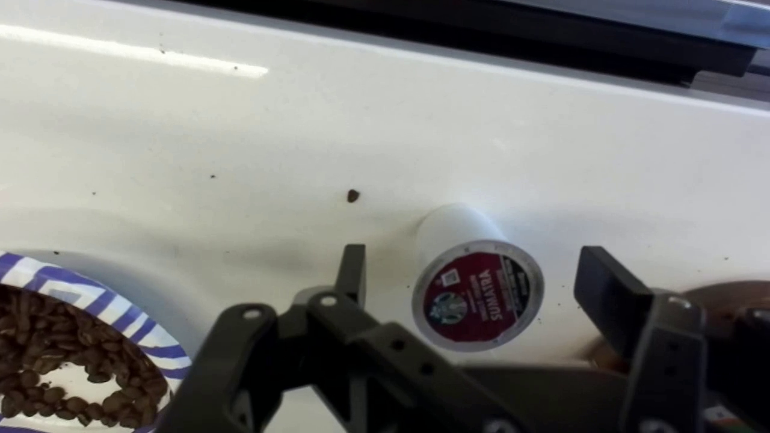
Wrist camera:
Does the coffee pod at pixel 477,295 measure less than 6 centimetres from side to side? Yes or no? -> Yes.
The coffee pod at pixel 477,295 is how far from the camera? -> Approximately 162 millimetres.
